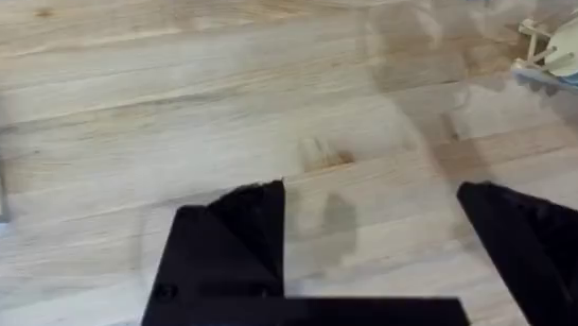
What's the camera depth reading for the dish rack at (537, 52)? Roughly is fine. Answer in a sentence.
The dish rack at (537, 52) is at a depth of 613 mm.

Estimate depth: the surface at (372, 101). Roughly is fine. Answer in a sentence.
The estimated depth of the surface at (372, 101) from the camera is 567 mm.

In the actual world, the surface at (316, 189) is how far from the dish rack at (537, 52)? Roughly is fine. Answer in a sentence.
A string stretched from the surface at (316, 189) to the dish rack at (537, 52) would measure 418 mm.

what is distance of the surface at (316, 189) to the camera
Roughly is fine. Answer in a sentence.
The picture puts the surface at (316, 189) at a depth of 537 mm.

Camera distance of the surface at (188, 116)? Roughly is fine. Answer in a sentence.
In this image, the depth of the surface at (188, 116) is roughly 528 mm.

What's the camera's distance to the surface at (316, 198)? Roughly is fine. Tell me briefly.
The surface at (316, 198) is at a depth of 536 mm.

